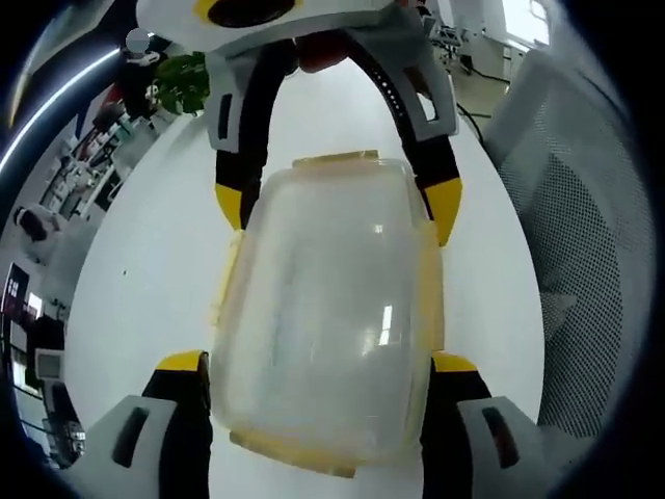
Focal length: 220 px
Input: Distance between pixel (197, 273) and the white table at (156, 260) please
(in mm) A rough figure will do. Tell me briefly.
Output: 135 mm or so.
Input: Would you say the white table at (156, 260) is behind pixel (197, 273), depth-wise, from the camera's view?
Output: Yes
Input: Distance from pixel (219, 105) to pixel (155, 271) in mm? A rough figure will do. Tell me briefly.
Output: About 305 mm.
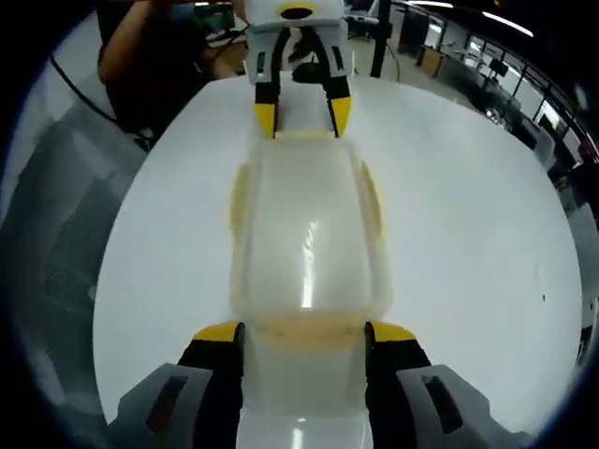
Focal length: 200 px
Input: Distance between pixel (376, 186) and the end latch at (306, 332) please
(in mm) A rough figure will do. Tell me briefly.
Output: 138 mm or so.
Input: Would you say the end latch at (306, 332) is behind pixel (376, 186), depth-wise, from the camera's view?
Output: No
Input: Distance from the container at (307, 234) to pixel (310, 206) in mm? A rough figure will do. Tell me briefly.
Output: About 26 mm.
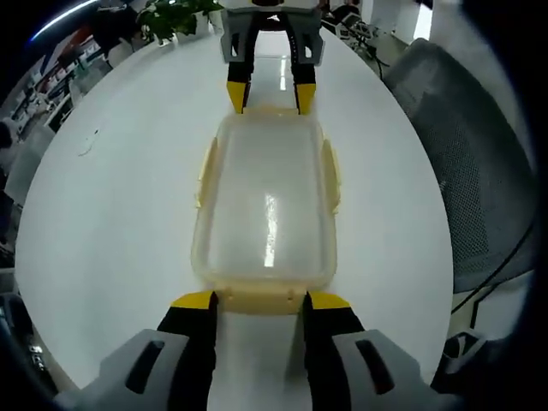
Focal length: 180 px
Input: Distance between the yellow end latch at (259, 298) and the long side latches at (205, 171) please
(in mm) A rough figure will do. Tell me briefly.
Output: 117 mm or so.
Input: Would you say the yellow end latch at (259, 298) is behind the long side latches at (205, 171), depth-wise, from the camera's view?
Output: No
Input: Distance from pixel (336, 296) to pixel (396, 313) in mm? A rough figure will do. Tell me briefly.
Output: About 82 mm.
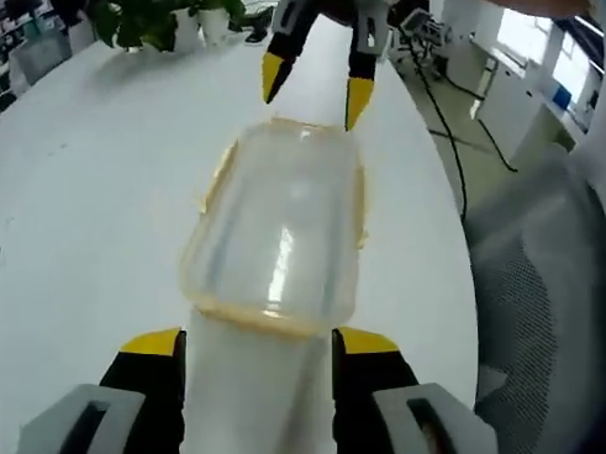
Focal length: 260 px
Input: Distance between pixel (74, 355) and the white tabletop at (68, 218) please
(in mm) A rough figure will do. Tell me briefly.
Output: 169 mm or so.
Input: Would you say the white tabletop at (68, 218) is behind pixel (78, 286), depth-wise, from the camera's view?
Output: Yes
Input: Distance from pixel (52, 199) to pixel (275, 90) in mm? A rough figure will do. Tell me briefly.
Output: About 329 mm.
